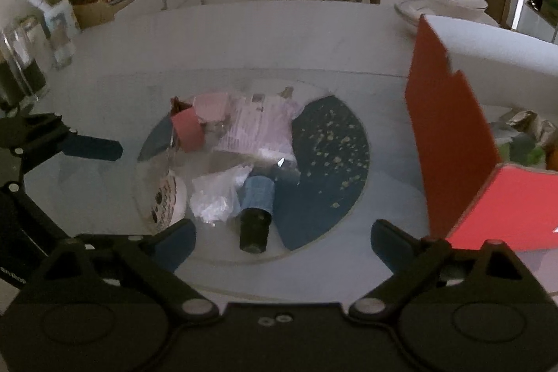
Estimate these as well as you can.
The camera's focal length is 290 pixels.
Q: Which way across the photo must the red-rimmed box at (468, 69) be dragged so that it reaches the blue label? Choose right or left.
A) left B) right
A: A
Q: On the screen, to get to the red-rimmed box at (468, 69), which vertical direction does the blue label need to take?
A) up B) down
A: A
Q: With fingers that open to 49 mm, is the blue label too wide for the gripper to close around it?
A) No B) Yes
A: A
